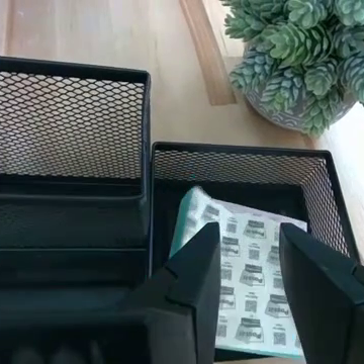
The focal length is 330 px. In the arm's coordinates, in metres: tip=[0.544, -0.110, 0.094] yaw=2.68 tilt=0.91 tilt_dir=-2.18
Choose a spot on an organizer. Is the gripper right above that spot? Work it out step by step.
Organizer: at (56, 182)
Where the gripper would land: (215, 294)
Offset right in the picture ≈ -0.098 m
Offset up in the picture ≈ 0.058 m
Picture right, in the arm's axes = (cos(yaw), sin(yaw)) = (cos(2.68), sin(2.68)) = (-0.895, 0.445)
Picture up, in the arm's axes = (-sin(yaw), cos(yaw)) = (-0.445, -0.895)
Move = offset right * picture right + offset up * picture up = -0.098 * (-0.895, 0.445) + 0.058 * (-0.445, -0.895) = (0.062, -0.096) m
New position = tip + move = (0.544, -0.110) + (0.062, -0.096) = (0.606, -0.206) m
Length of the move = sqrt(0.062^2 + (-0.096)^2) = 0.114 m
Lined up (within 0.02 m)? 0.114 >= 0.02, so no
